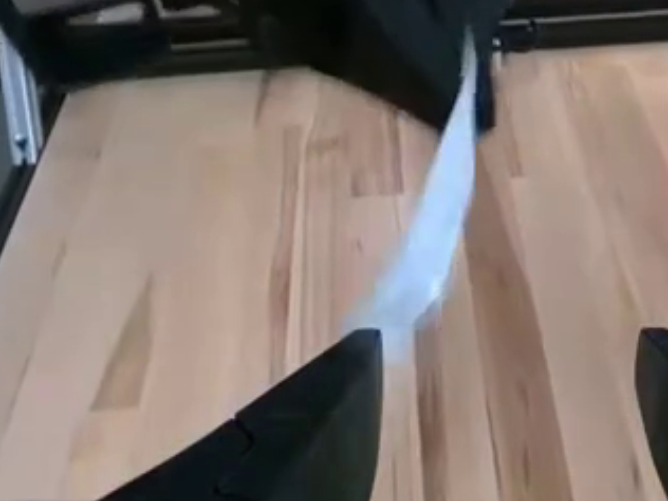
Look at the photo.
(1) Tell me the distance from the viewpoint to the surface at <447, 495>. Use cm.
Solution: 40.4
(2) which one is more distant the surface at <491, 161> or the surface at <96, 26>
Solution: surface at <491, 161>
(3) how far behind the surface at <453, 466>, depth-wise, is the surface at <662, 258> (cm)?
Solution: 6.6
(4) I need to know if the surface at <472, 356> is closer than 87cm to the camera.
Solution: yes
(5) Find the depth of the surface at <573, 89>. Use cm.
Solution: 61.0
